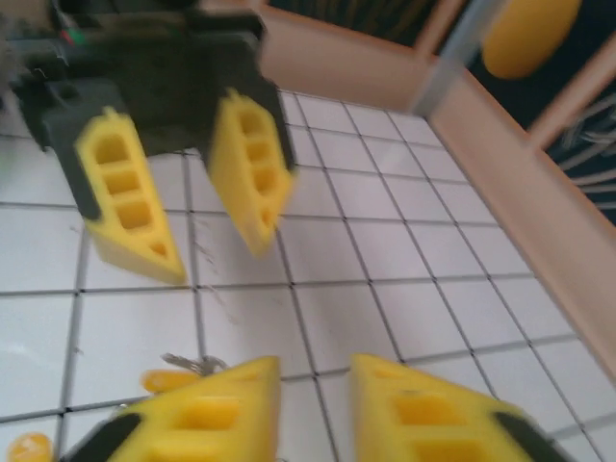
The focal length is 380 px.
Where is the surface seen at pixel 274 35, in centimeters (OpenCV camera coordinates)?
(-5.7, -34.7, 65.6)

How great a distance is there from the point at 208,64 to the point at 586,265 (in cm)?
60.9

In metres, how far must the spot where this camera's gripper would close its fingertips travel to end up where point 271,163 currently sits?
0.092

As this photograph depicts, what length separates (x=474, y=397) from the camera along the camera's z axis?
68mm

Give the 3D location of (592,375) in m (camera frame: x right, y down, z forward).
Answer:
(0.360, 0.178, 0.476)

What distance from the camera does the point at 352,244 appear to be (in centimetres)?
48.4

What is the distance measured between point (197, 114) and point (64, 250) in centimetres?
24.9

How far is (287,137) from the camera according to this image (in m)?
0.161

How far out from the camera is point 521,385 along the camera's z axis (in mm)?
428

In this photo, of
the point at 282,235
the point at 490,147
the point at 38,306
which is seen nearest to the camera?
the point at 38,306

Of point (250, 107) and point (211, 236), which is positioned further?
point (211, 236)

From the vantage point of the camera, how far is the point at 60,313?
31.1cm

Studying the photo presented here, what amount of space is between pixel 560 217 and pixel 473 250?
0.521ft

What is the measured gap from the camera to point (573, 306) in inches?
21.96

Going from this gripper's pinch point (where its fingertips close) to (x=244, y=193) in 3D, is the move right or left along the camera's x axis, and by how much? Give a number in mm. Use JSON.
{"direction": "left", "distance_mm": 28}

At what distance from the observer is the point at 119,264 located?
0.454 ft

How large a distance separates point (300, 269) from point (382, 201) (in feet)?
0.658

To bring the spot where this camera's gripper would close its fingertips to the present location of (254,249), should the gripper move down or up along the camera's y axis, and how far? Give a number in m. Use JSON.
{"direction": "up", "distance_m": 0.028}

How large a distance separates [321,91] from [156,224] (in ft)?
2.254

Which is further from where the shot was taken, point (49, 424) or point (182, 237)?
point (182, 237)

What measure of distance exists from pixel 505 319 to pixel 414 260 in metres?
0.139

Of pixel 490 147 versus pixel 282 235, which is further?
pixel 490 147

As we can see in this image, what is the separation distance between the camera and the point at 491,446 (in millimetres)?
57

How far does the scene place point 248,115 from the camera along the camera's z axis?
15.5 centimetres

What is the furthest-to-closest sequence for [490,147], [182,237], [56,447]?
[490,147]
[182,237]
[56,447]

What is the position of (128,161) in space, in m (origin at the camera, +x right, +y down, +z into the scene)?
(-0.064, -0.027, 0.136)

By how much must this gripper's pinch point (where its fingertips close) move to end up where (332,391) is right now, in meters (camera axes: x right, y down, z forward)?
(0.021, 0.109, 0.255)
